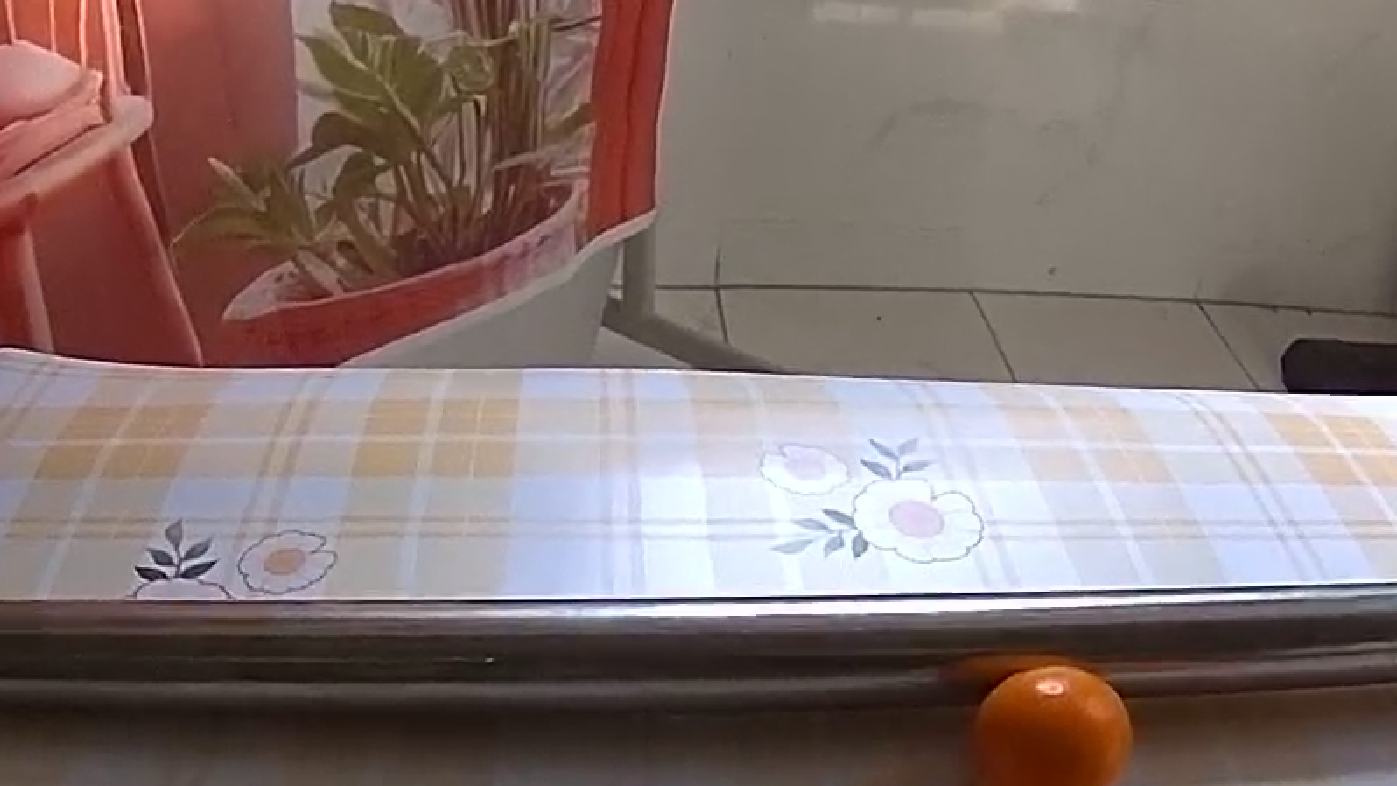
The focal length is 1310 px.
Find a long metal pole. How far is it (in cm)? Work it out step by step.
Position in the image: (741, 655)
Endpoints: (761, 599), (762, 709)
Apparent size = √((762 - 761)² + (709 - 599)²) = 110 px
Physical size ≈ 2.6 cm
Distance = focal length × physical size / apparent size = 1310 × 2.6 / 110 = 31.0 cm
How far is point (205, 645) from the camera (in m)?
0.296
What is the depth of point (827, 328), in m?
1.415
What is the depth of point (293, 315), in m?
0.916
